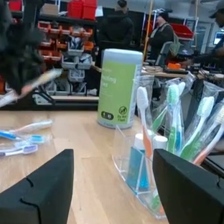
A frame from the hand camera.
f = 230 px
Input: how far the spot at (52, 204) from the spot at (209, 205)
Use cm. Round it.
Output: 4 centimeters or so.
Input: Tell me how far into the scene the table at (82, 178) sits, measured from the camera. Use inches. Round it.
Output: Close to 16 inches.
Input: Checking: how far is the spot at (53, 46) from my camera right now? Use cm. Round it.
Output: 228 centimeters.
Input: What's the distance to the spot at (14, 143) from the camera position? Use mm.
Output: Maybe 492 millimeters.
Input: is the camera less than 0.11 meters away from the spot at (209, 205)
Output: Yes.
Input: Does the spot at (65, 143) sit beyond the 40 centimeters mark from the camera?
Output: Yes.
